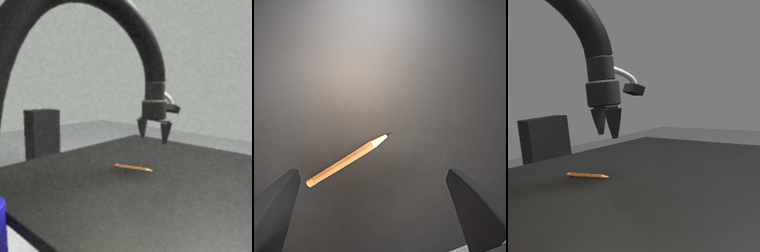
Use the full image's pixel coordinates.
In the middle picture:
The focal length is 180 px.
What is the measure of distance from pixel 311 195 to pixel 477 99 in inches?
10.53

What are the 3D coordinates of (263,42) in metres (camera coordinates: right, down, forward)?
(-0.124, -0.093, 0.150)

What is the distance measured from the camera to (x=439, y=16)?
0.164m

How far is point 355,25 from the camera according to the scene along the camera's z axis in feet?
0.524

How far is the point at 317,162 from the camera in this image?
21.7cm

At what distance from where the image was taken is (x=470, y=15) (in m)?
0.165

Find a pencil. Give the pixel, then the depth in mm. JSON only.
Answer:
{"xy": [346, 160], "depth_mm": 209}

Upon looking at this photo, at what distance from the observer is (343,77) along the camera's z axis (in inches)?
7.07

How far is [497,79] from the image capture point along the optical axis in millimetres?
200

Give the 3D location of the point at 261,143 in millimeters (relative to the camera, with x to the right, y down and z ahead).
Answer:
(-154, 23, 197)

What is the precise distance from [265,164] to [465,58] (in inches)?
11.55

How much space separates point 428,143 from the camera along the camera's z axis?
225 millimetres

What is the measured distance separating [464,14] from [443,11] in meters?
0.029

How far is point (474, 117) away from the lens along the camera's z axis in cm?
21.8
